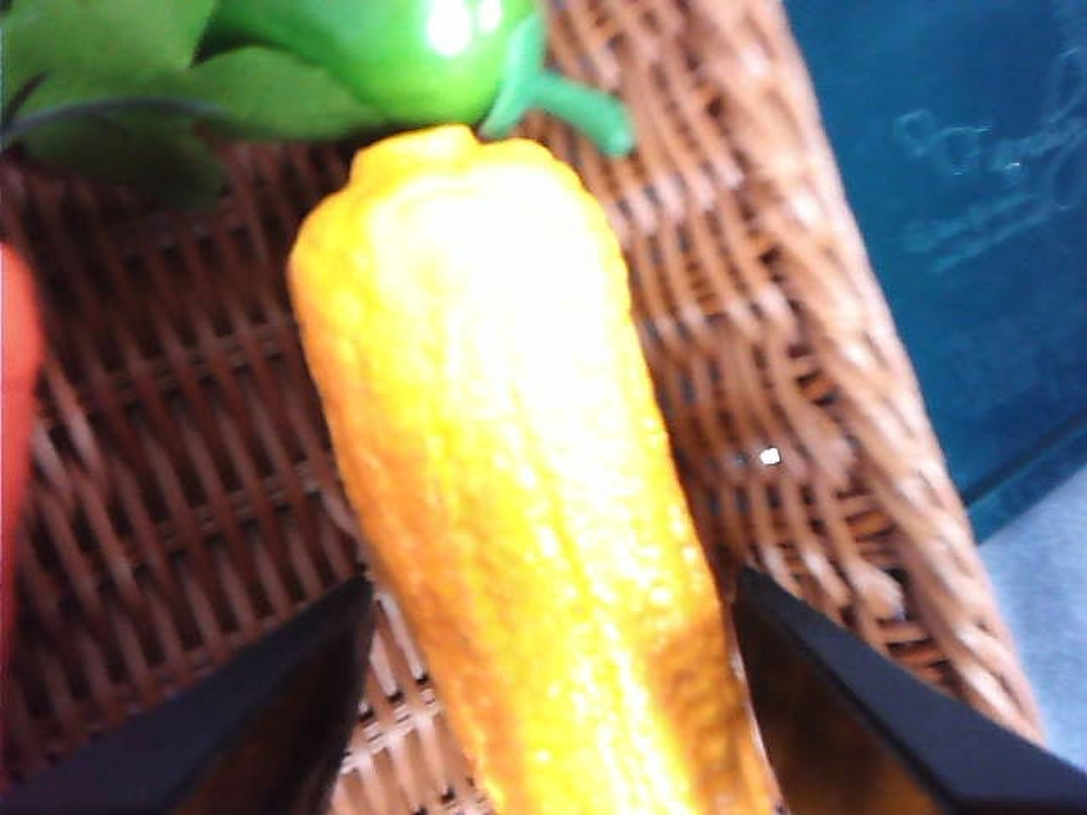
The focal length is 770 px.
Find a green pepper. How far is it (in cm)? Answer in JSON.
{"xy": [408, 41], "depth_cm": 9.9}
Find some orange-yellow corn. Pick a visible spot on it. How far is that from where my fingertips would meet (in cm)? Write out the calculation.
Where the fingertips would meet: at (562, 593), depth ≈ 12.3 cm
Orange-yellow corn: at (508, 476), depth ≈ 9.5 cm
Forward = object depth - fingertip depth = 9.5 - 12.3 = -2.8 cm
Right of the fingertips ≈ -0.7 cm
Down from the fingertips ≈ -2.1 cm
Straight-line distance = √(forward² + right² + down²) = √((-2.8)² + (-0.7)² + (-2.1)²) = 3.6 cm
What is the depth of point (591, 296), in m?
0.10
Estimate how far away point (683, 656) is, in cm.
10.2
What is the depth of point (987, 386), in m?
0.21
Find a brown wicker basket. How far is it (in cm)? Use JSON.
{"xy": [799, 393], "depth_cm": 11.8}
